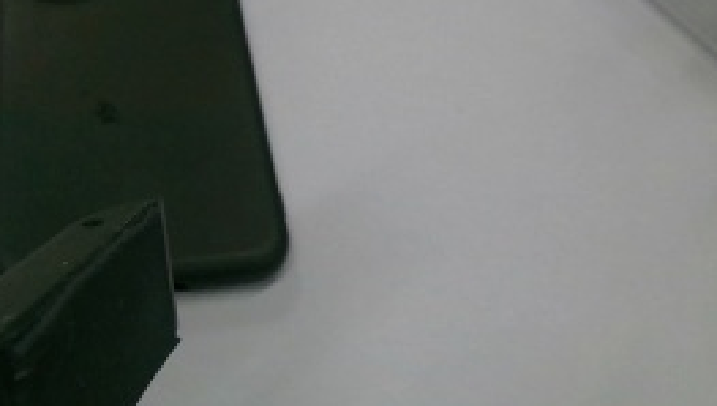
How far apart, point to point, are the phone at x=121, y=91 and the surface at x=224, y=219, in mm?
Answer:
about 53 mm
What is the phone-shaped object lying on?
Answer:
A plain whitish surface
The surface at x=573, y=194 is how far from the camera, in mm?
Answer:
about 234 mm
Give me the depth of the phone at x=121, y=91. I need it in mm.
Answer:
about 186 mm
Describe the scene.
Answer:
A dark, rounded-corner object that looks like a phone or phone case lies on a plain, pale surface at the upper left. A dark, angular piece, probably part of the gripper, juts in at the lower left. The image is dim and slightly blurry, and a greyish edge shows in the top right corner.
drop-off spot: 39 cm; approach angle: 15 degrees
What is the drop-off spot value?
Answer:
39 cm
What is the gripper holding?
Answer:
It doesn't appear to be holding anything.
